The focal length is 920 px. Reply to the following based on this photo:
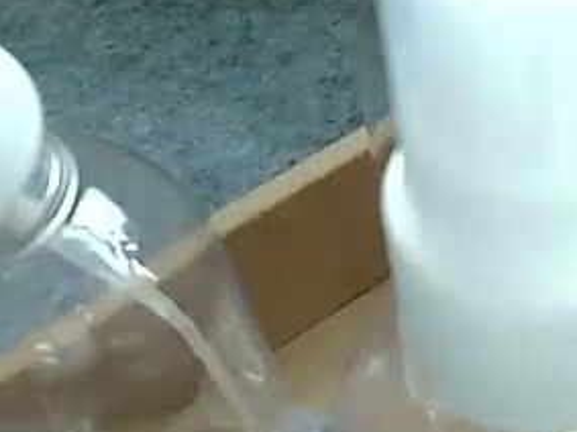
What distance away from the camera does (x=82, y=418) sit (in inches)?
4.31

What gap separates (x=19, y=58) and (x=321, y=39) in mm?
86

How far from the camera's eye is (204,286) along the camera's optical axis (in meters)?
0.116

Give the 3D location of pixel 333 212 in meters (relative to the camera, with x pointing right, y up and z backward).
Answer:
(0.009, 0.001, -0.178)

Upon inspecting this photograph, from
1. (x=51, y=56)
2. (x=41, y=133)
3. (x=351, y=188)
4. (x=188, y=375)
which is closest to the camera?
(x=41, y=133)

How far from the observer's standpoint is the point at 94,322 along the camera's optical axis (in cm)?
10.3

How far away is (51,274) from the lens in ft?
0.326

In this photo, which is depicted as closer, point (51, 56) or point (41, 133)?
point (41, 133)

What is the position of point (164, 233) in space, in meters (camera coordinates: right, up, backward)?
(-0.014, -0.002, -0.110)

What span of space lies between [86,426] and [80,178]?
0.030m

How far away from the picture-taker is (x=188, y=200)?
4.69 inches

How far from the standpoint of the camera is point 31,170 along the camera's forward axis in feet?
0.302

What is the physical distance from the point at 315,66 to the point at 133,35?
0.056 metres

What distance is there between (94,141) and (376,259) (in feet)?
0.308

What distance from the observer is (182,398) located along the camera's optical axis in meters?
0.119

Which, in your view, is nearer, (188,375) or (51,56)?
(188,375)

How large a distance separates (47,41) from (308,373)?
0.139 m

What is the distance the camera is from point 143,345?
0.356ft

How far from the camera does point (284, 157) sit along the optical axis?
233mm

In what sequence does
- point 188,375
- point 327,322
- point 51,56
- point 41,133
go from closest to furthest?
point 41,133 → point 188,375 → point 327,322 → point 51,56

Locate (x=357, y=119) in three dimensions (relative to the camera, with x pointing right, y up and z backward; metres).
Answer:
(0.018, 0.024, -0.236)

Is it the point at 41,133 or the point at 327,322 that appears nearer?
the point at 41,133

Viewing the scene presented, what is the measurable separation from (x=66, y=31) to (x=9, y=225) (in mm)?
197
